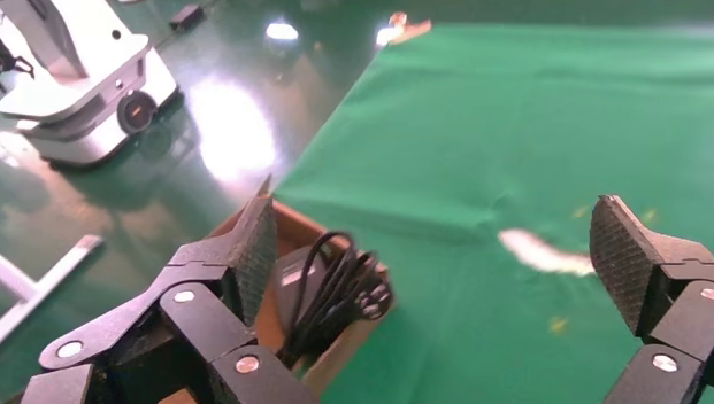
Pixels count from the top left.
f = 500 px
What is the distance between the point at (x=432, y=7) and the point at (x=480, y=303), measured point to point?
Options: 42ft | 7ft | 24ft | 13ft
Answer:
7ft
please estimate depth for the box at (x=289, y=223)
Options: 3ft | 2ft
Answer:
2ft
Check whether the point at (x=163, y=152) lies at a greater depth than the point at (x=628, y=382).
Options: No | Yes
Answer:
Yes
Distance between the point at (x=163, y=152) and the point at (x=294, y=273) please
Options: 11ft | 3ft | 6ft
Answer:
6ft
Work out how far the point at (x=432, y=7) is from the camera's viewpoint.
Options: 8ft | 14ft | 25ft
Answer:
8ft
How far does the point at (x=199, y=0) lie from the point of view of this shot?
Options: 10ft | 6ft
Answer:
10ft
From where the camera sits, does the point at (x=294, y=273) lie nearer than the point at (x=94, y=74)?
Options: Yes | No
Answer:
Yes
